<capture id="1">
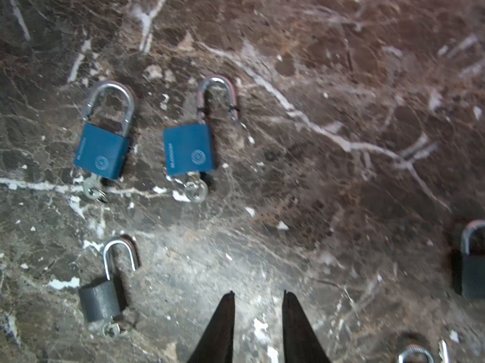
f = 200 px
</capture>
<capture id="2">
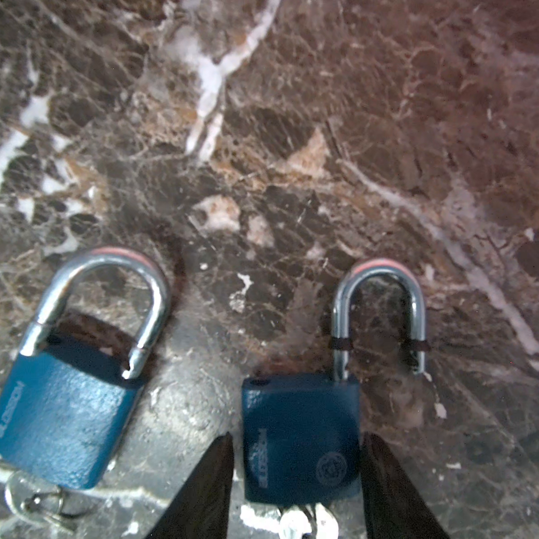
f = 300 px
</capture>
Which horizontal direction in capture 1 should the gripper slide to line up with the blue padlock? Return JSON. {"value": "left"}
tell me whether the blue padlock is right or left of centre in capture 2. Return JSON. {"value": "left"}
